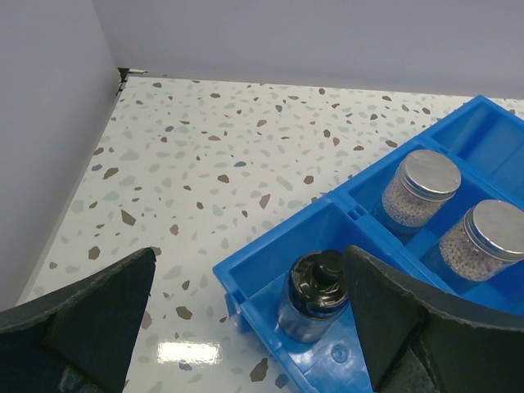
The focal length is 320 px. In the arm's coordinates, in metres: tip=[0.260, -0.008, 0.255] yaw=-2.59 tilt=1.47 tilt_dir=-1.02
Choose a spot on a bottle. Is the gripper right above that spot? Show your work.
Bottle: at (426, 179)
Where the gripper would land: (249, 329)
Offset right in the picture ≈ 0.167 m
Offset up in the picture ≈ 0.128 m
Picture right, in the arm's axes = (cos(yaw), sin(yaw)) = (cos(-2.59), sin(-2.59)) = (-0.852, -0.524)
Picture up, in the arm's axes = (-sin(yaw), cos(yaw)) = (0.524, -0.852)
Move = offset right · picture right + offset up · picture up = 0.167 · (-0.852, -0.524) + 0.128 · (0.524, -0.852) = (-0.075, -0.197) m
Target = tip + move = (0.260, -0.008) + (-0.075, -0.197) = (0.185, -0.205) m
Distance to move = √((-0.075)² + (-0.197)²) = 0.211 m
Lined up (within 0.02 m)? 0.211 ≥ 0.02, so no
